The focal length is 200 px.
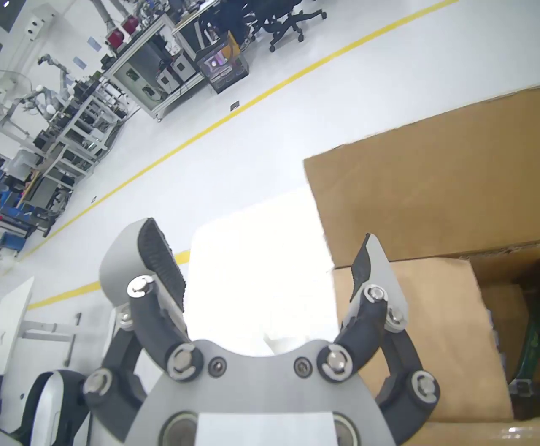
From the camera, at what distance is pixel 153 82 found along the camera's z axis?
8.820ft

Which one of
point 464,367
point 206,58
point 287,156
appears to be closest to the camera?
point 464,367

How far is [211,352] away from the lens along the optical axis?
6.0 cm

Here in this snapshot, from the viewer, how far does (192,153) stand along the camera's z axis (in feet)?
6.868

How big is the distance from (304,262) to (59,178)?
18.561 feet

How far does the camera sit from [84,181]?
3.782 m

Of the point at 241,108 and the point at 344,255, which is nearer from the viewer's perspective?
the point at 344,255

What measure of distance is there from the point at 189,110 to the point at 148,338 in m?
3.131

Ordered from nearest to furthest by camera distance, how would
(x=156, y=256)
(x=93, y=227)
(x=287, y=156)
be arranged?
(x=156, y=256) → (x=287, y=156) → (x=93, y=227)

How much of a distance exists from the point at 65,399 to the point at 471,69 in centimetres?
326.8

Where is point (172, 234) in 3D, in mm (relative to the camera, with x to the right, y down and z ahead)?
(-760, 79, 1684)

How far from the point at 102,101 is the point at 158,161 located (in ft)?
10.360

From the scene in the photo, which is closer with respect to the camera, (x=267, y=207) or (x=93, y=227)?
(x=267, y=207)

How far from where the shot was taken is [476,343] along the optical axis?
138mm

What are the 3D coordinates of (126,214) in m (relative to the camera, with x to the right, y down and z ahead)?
(-1.560, -0.114, 2.250)

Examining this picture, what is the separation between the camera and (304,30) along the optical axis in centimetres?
208.8

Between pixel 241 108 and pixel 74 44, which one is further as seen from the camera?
pixel 74 44

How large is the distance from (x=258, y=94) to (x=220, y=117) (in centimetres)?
47.1

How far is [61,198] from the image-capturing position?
3.933 m

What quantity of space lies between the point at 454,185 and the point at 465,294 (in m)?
0.092

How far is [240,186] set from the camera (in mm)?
1530

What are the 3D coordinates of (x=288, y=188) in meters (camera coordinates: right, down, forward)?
(0.165, -0.235, 1.300)

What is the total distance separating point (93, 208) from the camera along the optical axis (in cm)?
286.9
